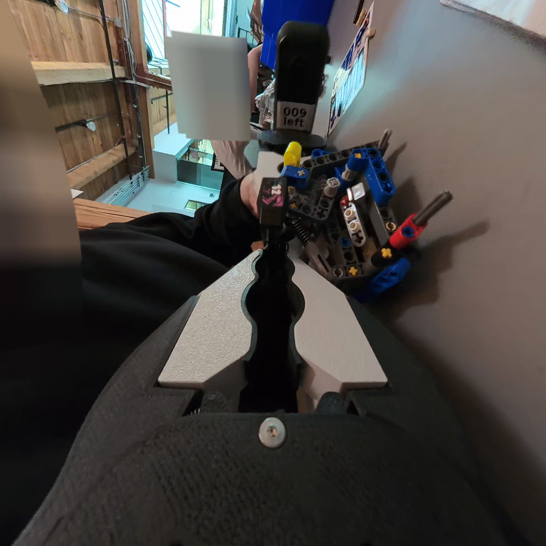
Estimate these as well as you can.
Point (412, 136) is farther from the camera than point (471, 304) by 4.6cm.
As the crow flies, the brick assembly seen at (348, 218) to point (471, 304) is 6.3cm.
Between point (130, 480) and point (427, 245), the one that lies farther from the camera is point (427, 245).
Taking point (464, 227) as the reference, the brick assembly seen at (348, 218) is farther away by 2.7cm.
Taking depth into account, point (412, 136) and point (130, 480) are 18.2cm apart.
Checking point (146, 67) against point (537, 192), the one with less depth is point (537, 192).
